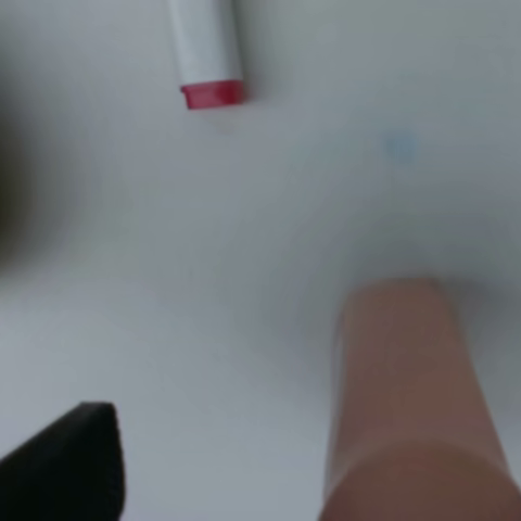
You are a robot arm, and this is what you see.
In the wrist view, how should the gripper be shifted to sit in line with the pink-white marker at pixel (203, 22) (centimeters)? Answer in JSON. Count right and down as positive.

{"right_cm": -3.7, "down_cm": -6.8}

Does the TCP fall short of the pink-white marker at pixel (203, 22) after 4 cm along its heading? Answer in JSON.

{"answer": true}

